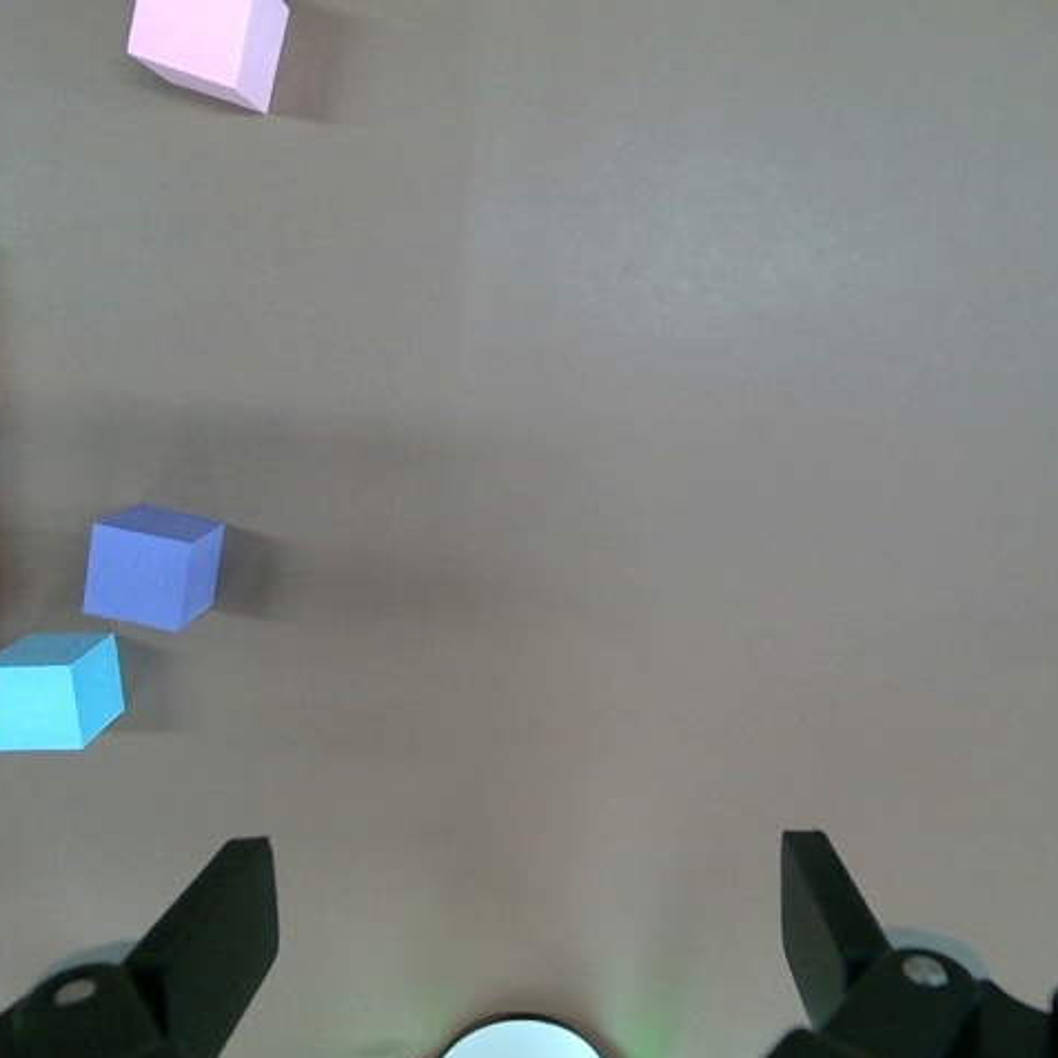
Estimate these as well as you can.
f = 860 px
[request] Quick check: is the blue block at pixel (154,560) more than 2 in wide? Yes or no?
[reply] yes
[request] Picture the camera frozen in place: which way must the blue block at pixel (154,560) move to reach the horizontal centre of the image?
[reply] right
